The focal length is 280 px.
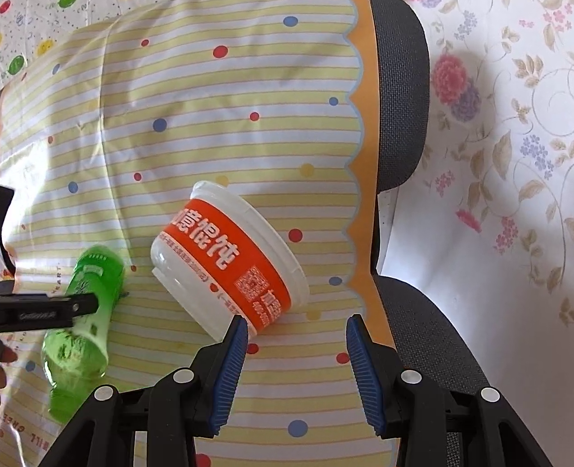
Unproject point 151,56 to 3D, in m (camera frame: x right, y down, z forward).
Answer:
(-0.149, -0.196, 0.233)

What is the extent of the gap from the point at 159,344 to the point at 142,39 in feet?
1.088

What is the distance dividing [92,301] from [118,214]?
12.9 cm

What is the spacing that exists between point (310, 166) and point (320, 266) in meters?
0.113

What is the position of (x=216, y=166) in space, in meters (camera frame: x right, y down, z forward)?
(-0.075, -0.072, 0.283)

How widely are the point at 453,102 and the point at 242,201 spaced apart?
50.5cm

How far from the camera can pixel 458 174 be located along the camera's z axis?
1.578 feet

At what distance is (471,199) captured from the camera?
1.501ft

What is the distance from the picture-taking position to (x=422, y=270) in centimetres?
66.0

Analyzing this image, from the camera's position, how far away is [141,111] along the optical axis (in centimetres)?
24.9

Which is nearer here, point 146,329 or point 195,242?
point 195,242

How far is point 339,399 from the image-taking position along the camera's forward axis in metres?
0.186

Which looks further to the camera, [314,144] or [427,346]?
[314,144]

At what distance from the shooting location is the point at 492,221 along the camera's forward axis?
1.343ft

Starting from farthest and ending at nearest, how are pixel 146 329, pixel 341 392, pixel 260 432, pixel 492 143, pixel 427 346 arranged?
pixel 492 143 > pixel 146 329 > pixel 427 346 > pixel 341 392 > pixel 260 432

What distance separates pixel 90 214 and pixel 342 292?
320 mm

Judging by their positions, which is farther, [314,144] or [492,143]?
[492,143]

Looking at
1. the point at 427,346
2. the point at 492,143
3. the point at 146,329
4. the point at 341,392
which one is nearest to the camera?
the point at 341,392

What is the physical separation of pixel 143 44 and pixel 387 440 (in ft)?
1.441

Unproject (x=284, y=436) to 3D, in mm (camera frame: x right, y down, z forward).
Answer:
(-3, 147, 164)

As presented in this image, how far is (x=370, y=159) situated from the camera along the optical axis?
274 millimetres

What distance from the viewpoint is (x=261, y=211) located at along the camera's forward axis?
0.983 feet

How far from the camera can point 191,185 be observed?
0.288 m
